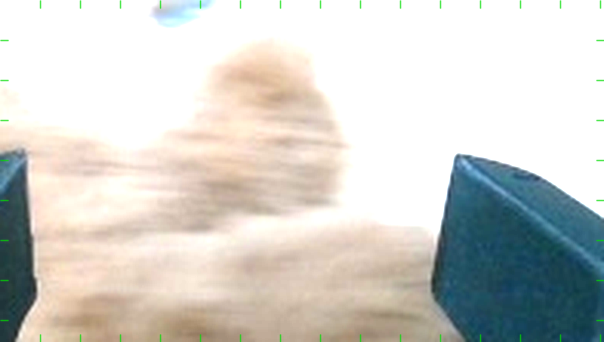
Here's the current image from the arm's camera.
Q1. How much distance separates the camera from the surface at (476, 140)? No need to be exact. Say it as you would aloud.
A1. Twenty-nine centimetres.

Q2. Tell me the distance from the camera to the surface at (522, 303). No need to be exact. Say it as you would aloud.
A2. Nine centimetres.

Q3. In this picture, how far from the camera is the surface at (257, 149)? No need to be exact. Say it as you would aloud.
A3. Twenty-eight centimetres.

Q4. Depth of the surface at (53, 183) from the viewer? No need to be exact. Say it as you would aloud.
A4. Twenty-seven centimetres.

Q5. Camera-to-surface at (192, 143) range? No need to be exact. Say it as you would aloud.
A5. Twenty-nine centimetres.

